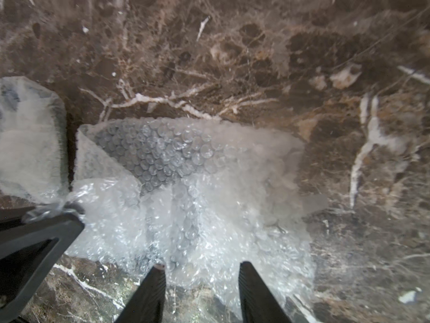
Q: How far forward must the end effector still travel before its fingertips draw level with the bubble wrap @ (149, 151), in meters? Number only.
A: 0.09
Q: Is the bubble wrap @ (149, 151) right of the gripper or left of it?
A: left
